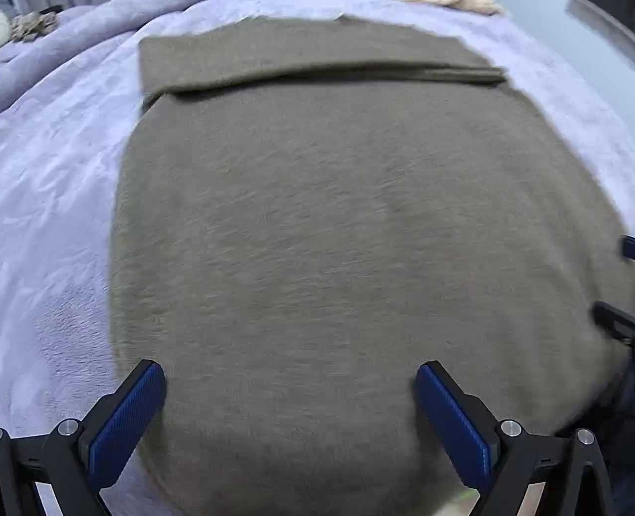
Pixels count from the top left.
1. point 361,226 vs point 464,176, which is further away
point 464,176
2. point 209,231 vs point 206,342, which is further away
point 209,231
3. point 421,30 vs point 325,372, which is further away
point 421,30
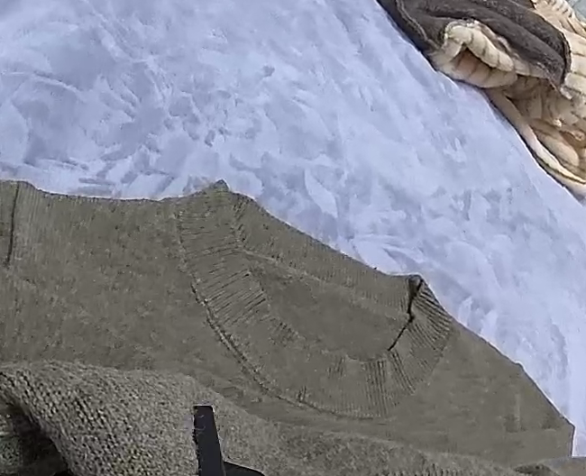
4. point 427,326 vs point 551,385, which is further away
point 551,385
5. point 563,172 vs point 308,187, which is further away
point 563,172
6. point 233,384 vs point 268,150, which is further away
point 268,150
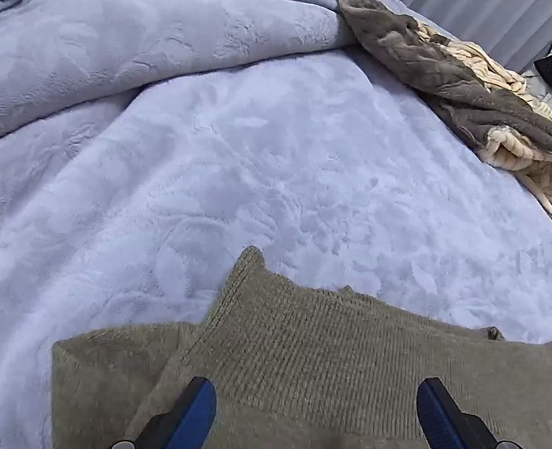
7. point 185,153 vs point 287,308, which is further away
point 185,153
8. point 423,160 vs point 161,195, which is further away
point 423,160
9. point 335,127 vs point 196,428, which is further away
point 335,127
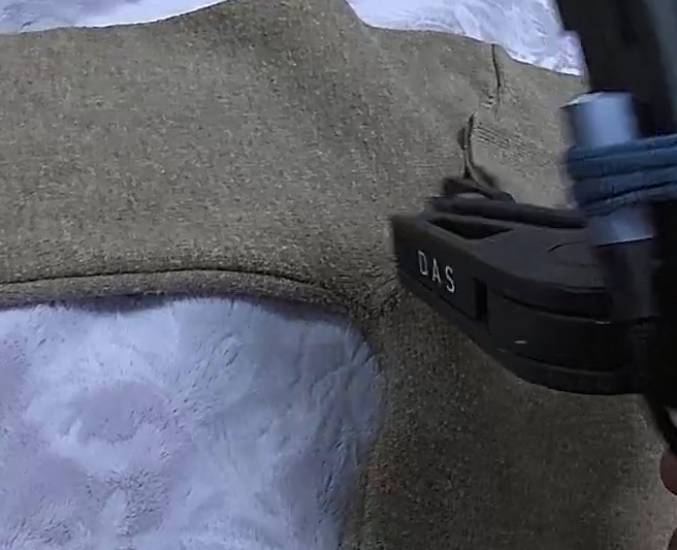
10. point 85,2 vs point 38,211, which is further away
point 85,2
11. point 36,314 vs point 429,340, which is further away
point 429,340
